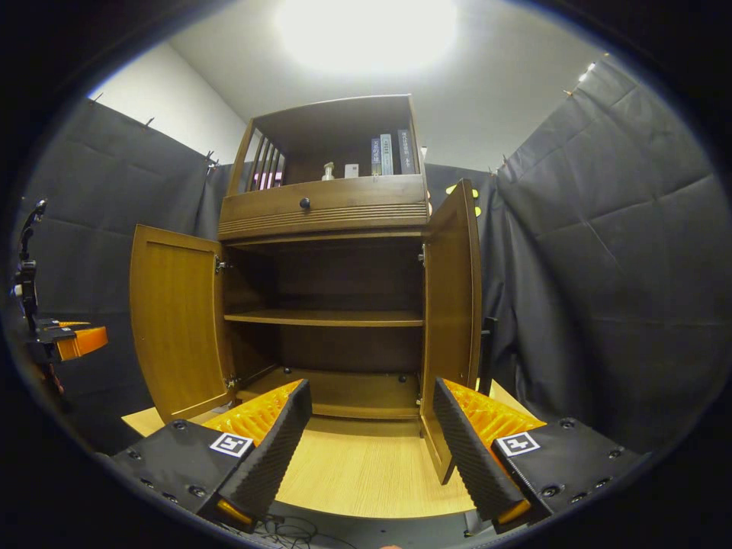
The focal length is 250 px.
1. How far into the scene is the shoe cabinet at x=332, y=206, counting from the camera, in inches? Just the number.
21.8
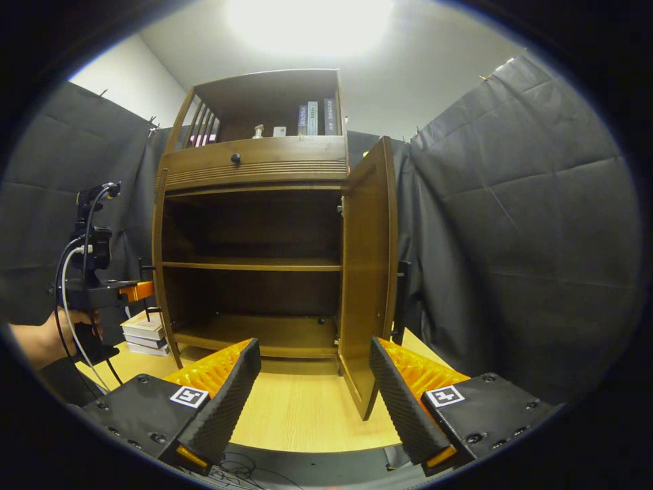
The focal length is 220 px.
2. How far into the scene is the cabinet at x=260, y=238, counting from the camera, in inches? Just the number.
33.2
